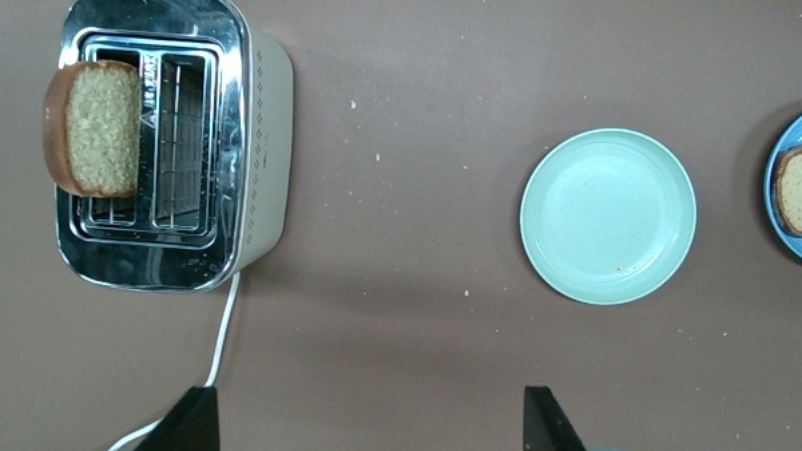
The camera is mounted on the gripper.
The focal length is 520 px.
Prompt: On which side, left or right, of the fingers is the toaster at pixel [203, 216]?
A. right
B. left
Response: B

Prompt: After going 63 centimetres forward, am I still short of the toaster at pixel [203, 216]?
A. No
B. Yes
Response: A

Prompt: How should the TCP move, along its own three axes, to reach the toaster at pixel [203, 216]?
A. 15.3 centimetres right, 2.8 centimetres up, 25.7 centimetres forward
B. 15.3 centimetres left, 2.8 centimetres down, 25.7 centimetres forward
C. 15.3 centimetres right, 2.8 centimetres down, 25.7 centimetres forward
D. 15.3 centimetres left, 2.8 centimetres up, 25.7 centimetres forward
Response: D

